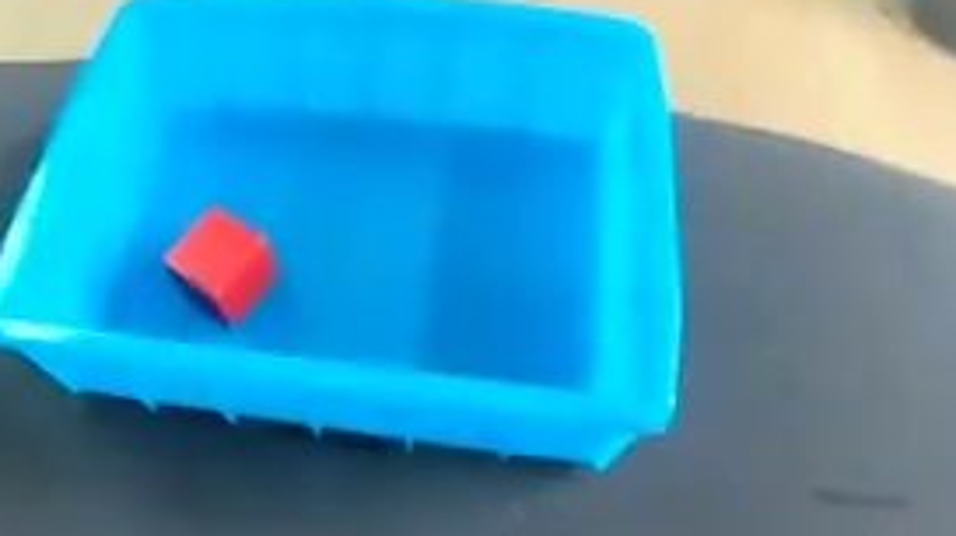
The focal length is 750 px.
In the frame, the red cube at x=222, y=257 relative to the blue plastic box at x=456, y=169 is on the left.
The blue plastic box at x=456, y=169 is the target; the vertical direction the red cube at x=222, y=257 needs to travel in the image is up.
